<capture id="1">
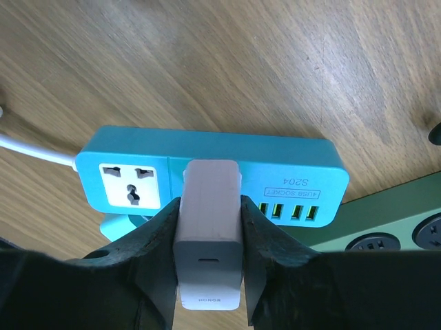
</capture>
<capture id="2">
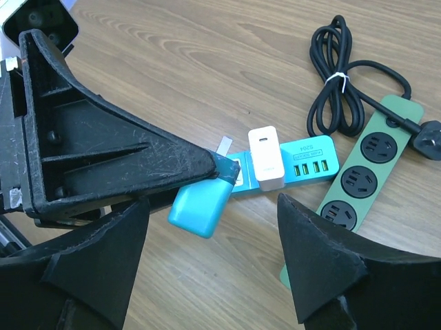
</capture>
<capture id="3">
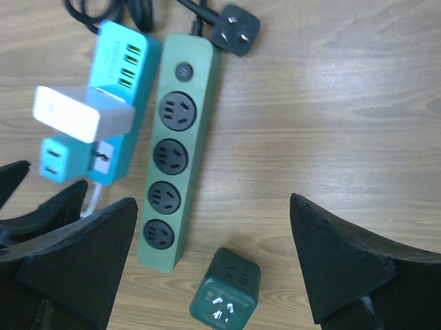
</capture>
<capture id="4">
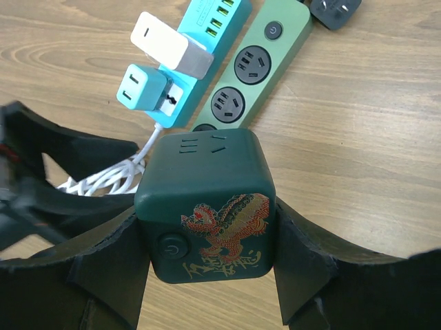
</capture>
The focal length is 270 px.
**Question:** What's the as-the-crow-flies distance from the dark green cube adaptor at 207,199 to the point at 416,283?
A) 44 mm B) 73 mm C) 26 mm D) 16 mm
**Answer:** B)

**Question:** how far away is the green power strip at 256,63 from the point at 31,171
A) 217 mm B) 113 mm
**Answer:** A)

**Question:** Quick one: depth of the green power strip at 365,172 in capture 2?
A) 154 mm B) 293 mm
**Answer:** B)

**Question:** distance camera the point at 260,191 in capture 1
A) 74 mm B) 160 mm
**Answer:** B)

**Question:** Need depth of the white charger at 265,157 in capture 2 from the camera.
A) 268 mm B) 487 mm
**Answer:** A)

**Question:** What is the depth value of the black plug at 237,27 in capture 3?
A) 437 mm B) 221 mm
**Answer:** B)

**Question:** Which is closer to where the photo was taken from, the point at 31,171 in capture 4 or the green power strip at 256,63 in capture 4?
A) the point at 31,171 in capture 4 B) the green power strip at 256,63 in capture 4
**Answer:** A)

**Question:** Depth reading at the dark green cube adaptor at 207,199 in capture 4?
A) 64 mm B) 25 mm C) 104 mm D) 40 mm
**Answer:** C)

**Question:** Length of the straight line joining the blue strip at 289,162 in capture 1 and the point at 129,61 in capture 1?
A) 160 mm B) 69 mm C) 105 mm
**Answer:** C)

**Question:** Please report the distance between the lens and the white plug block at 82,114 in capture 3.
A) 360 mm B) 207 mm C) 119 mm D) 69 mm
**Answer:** B)

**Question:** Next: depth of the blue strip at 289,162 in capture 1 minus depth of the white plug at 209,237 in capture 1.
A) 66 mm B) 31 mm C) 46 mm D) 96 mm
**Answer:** C)

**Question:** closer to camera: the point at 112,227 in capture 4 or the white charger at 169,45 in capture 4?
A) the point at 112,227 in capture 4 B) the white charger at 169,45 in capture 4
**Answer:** A)

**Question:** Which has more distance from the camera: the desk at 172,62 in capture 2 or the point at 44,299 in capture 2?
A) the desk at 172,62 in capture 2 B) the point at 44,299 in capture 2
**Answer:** A)

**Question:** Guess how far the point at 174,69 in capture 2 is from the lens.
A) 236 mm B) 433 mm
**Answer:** B)

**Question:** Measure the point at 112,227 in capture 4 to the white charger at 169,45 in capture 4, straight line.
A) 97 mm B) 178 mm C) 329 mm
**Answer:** B)

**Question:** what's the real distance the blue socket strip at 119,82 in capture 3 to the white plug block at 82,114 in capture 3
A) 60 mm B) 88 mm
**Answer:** A)

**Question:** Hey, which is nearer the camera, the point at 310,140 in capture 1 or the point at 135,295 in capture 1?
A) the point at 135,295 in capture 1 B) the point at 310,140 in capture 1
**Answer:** A)

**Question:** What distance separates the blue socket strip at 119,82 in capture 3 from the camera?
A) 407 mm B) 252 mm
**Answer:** B)

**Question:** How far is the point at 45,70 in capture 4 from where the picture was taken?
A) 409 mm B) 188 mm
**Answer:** A)

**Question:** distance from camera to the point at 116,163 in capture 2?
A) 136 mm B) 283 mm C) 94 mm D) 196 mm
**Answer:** A)

